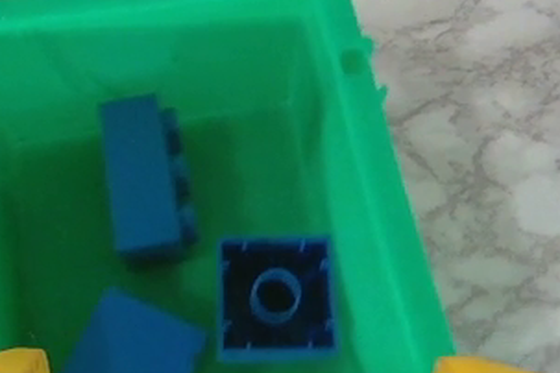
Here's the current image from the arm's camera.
Operator: Is the blue brick at (278,279) down or up from the blue lego at (130,368) as it appears in the image?
Robot: up
Operator: Which side of the blue lego at (130,368) is the blue brick at (278,279) on in the image, left or right?
Robot: right
Operator: Judging by the photo, is the green bin at (252,48) more to the left or more to the right than the blue lego at (130,368)?
Robot: right
Operator: Based on the image, is the blue brick at (278,279) less than 0.02 m across? True or false?
Robot: false
Operator: Take the green bin at (252,48) as the reference point: in the frame, is the blue brick at (278,279) up or down from it?
Robot: down
